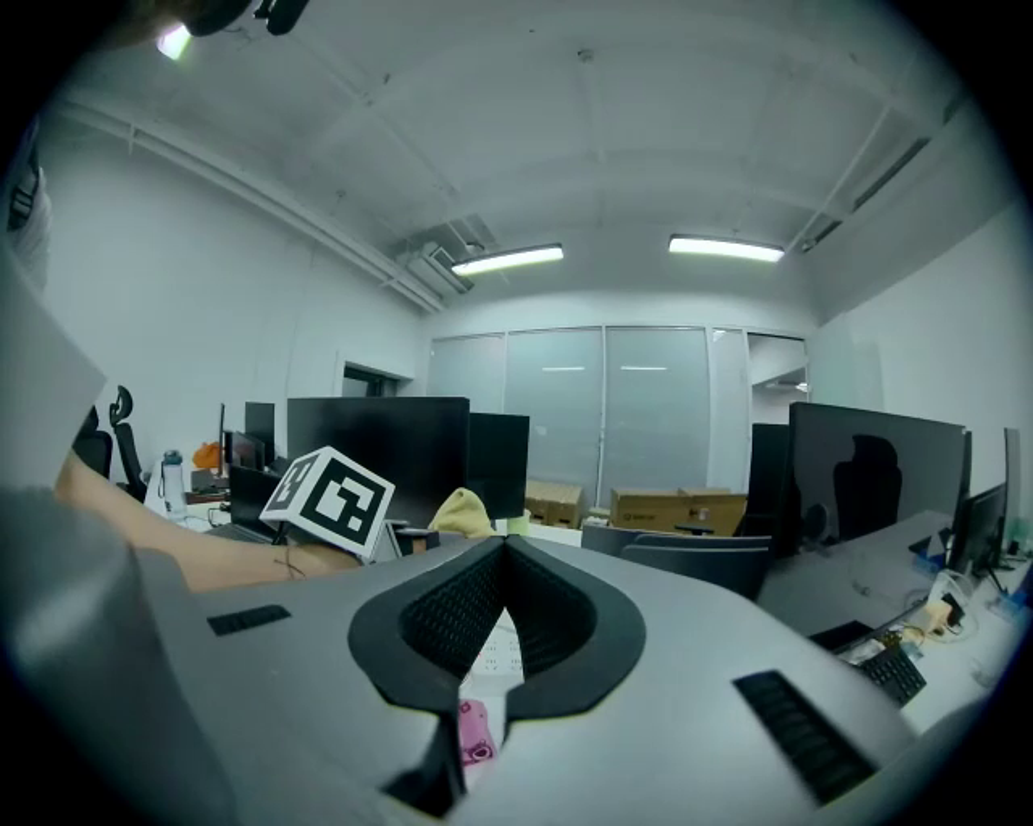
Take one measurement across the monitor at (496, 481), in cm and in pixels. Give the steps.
Physical size ≈ 37.2 cm
Opposite edges: (495, 518), (500, 415)
Size in pixels = sqrt((500 - 495)^2 + (518 - 415)^2) = 103 px
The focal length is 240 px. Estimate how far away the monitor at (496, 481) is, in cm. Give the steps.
Depth = focal length * physical size / size in pixels = 240 * 37.2 / 103 = 86.7 cm
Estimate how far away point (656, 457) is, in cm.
238.9
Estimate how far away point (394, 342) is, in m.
3.05
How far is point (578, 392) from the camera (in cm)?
269.6
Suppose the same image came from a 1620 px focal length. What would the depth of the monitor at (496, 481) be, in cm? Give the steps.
Depth = focal length * physical size / size in pixels = 1620 * 37.2 / 103 = 585.1 cm
